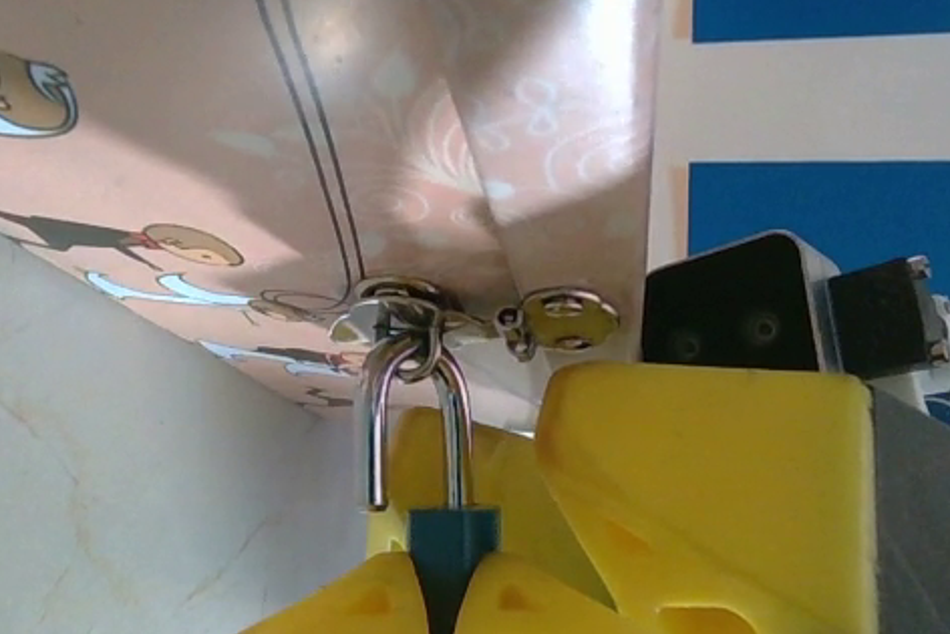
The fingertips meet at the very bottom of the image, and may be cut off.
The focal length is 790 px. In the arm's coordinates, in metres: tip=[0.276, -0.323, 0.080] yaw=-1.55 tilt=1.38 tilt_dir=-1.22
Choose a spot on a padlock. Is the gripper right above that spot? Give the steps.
Padlock: pixel (449, 534)
Where the gripper would land: (444, 605)
Error right in the image ≈ -0.003 m
Error up in the image ≈ 0.009 m
Image right, in the arm's axes = (cos(yaw), sin(yaw)) = (cos(-1.55), sin(-1.55)) = (0.021, -1.000)
Image up, in the arm's axes = (-sin(yaw), cos(yaw)) = (1.000, 0.021)
Move = error right * image right + error up * image up = -0.003 * (0.021, -1.000) + 0.009 * (1.000, 0.021) = (0.009, 0.003) m
New position = tip + move = (0.276, -0.323) + (0.009, 0.003) = (0.285, -0.320) m
Length of the move = sqrt(0.009^2 + 0.003^2) = 0.009 m
Lined up (within 0.02 m)? 0.009 < 0.02, so yes
